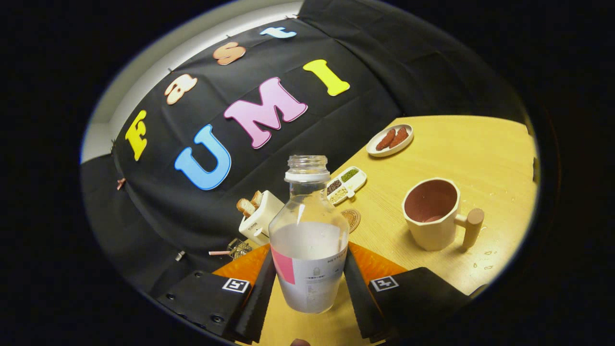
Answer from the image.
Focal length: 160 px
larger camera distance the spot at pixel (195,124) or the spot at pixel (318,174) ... The spot at pixel (195,124)
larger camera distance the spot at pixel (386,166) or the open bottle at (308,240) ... The spot at pixel (386,166)
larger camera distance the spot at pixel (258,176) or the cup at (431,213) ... The spot at pixel (258,176)
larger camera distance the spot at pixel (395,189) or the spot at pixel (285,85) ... The spot at pixel (285,85)
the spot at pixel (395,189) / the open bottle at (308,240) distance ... 34.8 cm
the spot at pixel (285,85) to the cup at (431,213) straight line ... 80.8 cm
